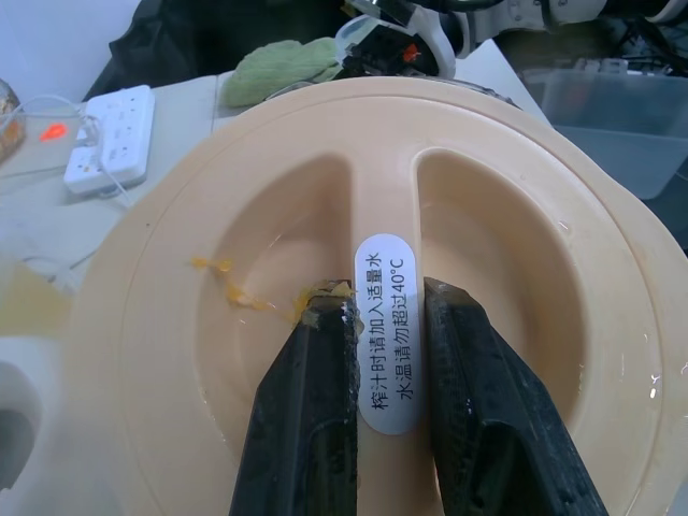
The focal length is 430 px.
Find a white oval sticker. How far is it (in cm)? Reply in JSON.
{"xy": [390, 395], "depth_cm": 8.2}
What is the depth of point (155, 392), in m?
0.09
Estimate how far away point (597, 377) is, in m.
0.09
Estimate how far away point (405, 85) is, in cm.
12.3
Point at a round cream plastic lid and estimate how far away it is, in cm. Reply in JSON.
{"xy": [507, 215], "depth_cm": 11.2}
